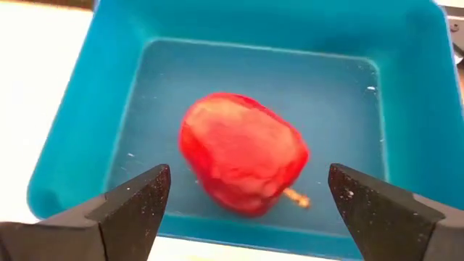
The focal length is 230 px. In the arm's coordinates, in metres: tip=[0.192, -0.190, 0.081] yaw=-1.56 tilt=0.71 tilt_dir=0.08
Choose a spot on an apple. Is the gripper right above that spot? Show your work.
Apple: pixel (243, 153)
Where the gripper would land: (252, 181)
Error right in the picture ~ -0.005 m
Error up in the picture ~ 0.016 m
Picture right, in the arm's axes = (cos(yaw), sin(yaw)) = (cos(-1.56), sin(-1.56)) = (0.011, -1.000)
Picture up, in the arm's axes = (-sin(yaw), cos(yaw)) = (1.000, 0.011)
Move = error right * picture right + error up * picture up = -0.005 * (0.011, -1.000) + 0.016 * (1.000, 0.011) = (0.016, 0.005) m
Target = tip + move = (0.192, -0.190) + (0.016, 0.005) = (0.208, -0.185) m
Distance to move = sqrt(0.016**2 + 0.005**2) = 0.017 m
Lined up (within 0.02 m)? 0.017 < 0.02, so yes
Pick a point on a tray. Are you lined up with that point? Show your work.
Tray: pixel (109, 95)
Where the gripper would land: (252, 181)
Error right in the picture ~ -0.124 m
Error up in the picture ~ 0.080 m
Picture right, in the arm's axes = (cos(yaw), sin(yaw)) = (cos(-1.56), sin(-1.56)) = (0.011, -1.000)
Picture up, in the arm's axes = (-sin(yaw), cos(yaw)) = (1.000, 0.011)
Move = error right * picture right + error up * picture up = -0.124 * (0.011, -1.000) + 0.080 * (1.000, 0.011) = (0.079, 0.125) m
Target = tip + move = (0.192, -0.190) + (0.079, 0.125) = (0.271, -0.065) m
Distance to move = sqrt(0.079**2 + 0.125**2) = 0.148 m
Lined up (within 0.02 m)? 0.148 >= 0.02, so no
